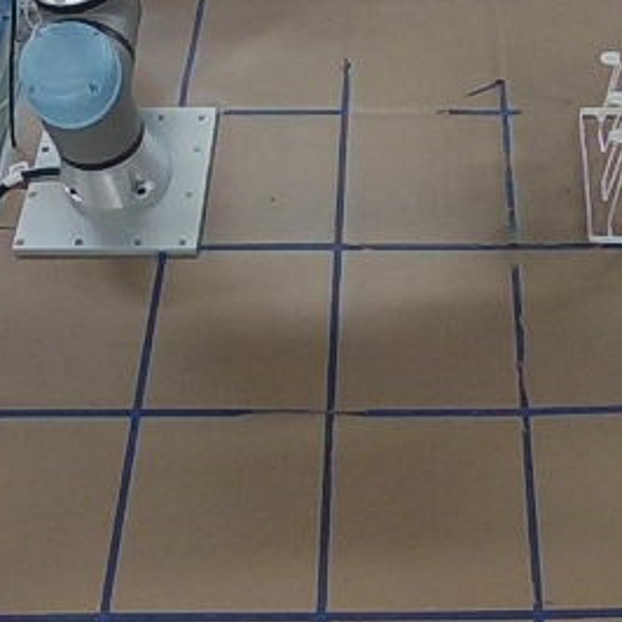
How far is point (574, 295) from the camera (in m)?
1.14
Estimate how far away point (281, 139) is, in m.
1.27
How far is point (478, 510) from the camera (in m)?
1.00
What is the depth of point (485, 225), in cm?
119.6
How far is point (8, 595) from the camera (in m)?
0.96
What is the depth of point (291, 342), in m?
1.11
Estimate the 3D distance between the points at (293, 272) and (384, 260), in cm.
12.4
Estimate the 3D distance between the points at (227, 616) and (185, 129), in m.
0.68
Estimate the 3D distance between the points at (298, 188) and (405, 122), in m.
0.20
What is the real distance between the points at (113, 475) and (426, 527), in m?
0.38
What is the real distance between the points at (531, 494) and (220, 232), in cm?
54.9
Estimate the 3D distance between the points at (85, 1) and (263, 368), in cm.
50.5
